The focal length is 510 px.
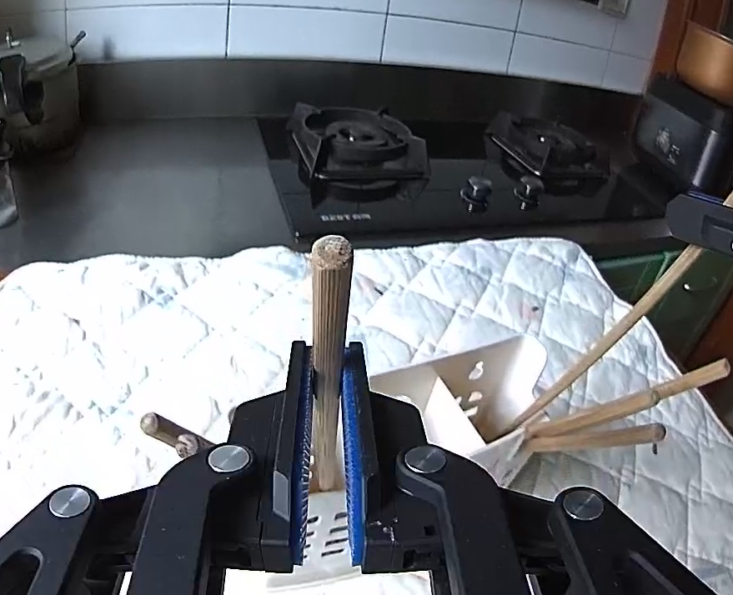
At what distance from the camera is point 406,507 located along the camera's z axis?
0.077m

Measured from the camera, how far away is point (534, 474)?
0.400 m

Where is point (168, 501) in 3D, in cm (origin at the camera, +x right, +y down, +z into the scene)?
(-3.0, 3.2, 7.1)

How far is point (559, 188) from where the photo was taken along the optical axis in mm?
912

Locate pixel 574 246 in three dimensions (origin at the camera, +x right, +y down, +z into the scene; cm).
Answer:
(29.6, -6.5, 68.6)

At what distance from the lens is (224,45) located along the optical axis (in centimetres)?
88.8

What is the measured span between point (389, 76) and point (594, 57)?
592 millimetres

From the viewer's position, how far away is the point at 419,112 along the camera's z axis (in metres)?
1.083

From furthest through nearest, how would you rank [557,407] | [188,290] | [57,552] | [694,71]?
[694,71]
[188,290]
[557,407]
[57,552]

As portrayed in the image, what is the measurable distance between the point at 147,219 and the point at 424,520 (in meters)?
0.649

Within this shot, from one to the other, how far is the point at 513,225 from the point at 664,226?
0.358 metres

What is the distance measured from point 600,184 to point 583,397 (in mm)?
642

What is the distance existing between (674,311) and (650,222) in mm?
263

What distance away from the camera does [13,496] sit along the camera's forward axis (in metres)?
0.297

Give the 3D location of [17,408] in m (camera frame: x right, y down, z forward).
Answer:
(-0.280, 0.102, 0.346)

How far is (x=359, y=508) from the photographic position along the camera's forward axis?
78mm

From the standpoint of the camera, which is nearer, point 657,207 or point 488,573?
point 488,573

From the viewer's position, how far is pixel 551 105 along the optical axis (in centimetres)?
117.4

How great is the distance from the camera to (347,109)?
2.988 ft

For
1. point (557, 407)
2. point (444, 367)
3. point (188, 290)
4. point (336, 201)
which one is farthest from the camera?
point (336, 201)

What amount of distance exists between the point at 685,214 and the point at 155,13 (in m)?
0.955

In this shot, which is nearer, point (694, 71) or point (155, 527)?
point (155, 527)

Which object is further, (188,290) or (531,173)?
(531,173)
